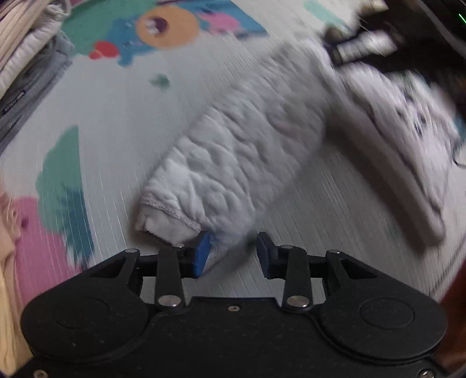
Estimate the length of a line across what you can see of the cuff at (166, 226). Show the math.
Physical span: about 1.8 cm
Edges: (161, 239), (171, 216)
Span in pixels = sqrt((171 - 161)^2 + (239 - 216)^2) = 25 px
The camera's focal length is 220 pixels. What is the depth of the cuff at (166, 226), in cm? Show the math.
Distance from the camera = focal length * physical span / span in pixels = 220 * 1.8 / 25 = 15.8 cm
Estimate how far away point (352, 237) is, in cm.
18.8
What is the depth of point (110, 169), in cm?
18.7
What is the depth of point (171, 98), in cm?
22.4
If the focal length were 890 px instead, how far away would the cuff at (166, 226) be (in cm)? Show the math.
Distance from the camera = focal length * physical span / span in pixels = 890 * 1.8 / 25 = 64.1 cm
